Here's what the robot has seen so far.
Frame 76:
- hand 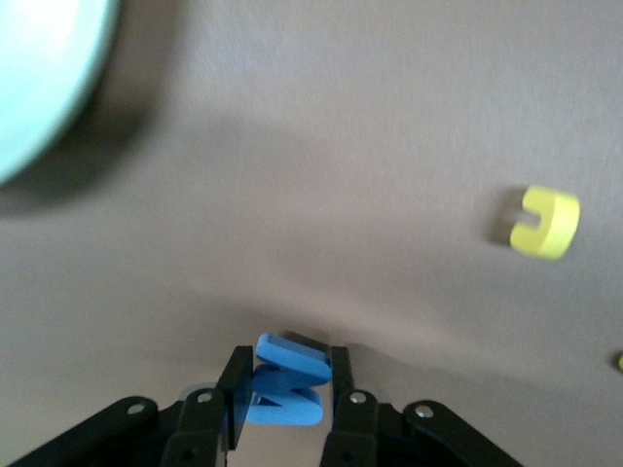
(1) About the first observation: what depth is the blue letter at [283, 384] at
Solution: approx. 146 mm
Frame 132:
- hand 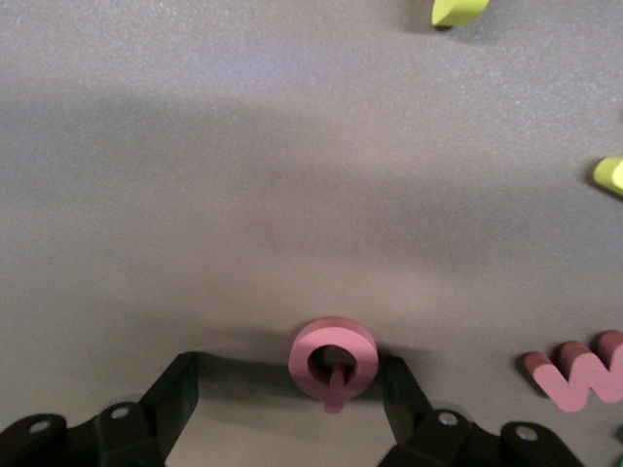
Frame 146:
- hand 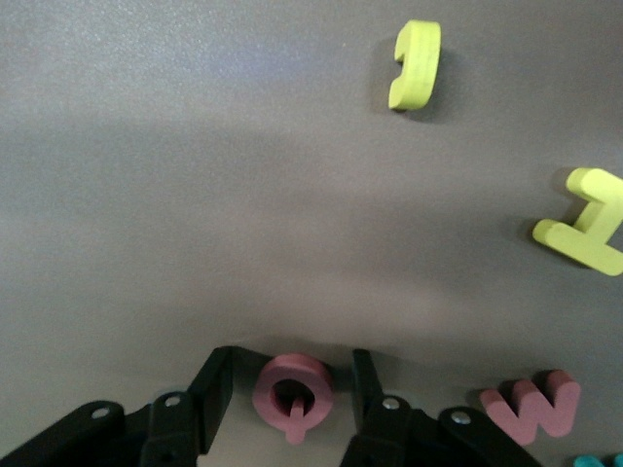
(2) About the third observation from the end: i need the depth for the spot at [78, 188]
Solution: approx. 160 mm
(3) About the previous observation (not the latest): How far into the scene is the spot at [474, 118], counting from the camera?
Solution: approx. 116 mm
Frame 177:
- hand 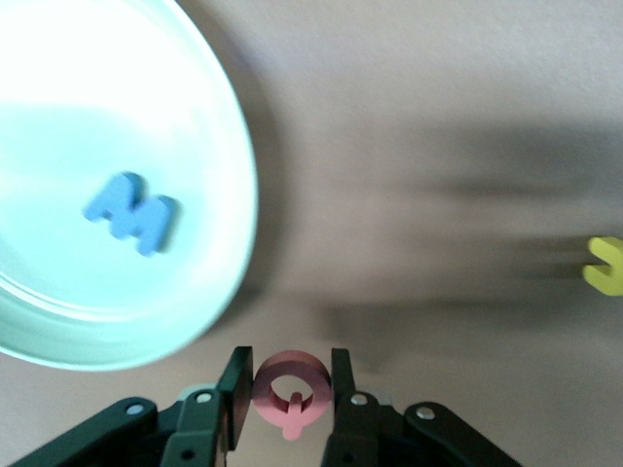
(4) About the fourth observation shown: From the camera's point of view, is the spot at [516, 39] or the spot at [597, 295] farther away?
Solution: the spot at [597, 295]
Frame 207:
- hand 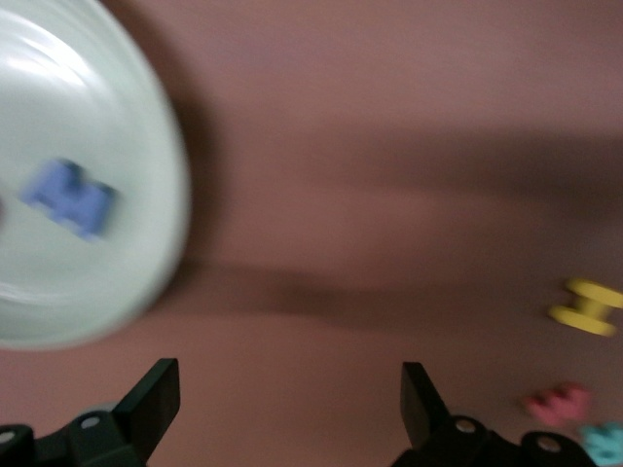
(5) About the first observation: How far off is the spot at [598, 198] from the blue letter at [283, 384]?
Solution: approx. 139 mm
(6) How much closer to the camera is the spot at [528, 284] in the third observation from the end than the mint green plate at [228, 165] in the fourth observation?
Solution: 25 mm
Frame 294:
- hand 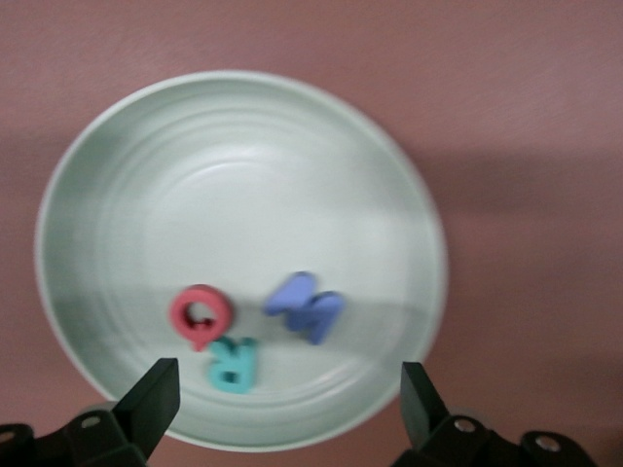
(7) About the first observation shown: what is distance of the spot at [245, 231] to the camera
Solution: approx. 158 mm
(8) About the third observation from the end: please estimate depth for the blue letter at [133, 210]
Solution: approx. 180 mm
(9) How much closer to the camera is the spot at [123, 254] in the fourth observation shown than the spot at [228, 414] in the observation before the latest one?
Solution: 66 mm
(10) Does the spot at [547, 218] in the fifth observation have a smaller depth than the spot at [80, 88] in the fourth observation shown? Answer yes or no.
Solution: no
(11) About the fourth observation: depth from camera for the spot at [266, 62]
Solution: approx. 163 mm
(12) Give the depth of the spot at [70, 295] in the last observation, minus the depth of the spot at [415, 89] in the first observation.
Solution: 58 mm
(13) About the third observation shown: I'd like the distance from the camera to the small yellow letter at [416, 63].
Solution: approx. 102 mm
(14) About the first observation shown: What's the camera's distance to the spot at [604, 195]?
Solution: approx. 141 mm
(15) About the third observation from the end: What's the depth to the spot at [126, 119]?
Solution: approx. 174 mm
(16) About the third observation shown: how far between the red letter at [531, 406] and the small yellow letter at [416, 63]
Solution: approx. 135 mm
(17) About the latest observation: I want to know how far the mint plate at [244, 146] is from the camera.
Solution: approx. 190 mm
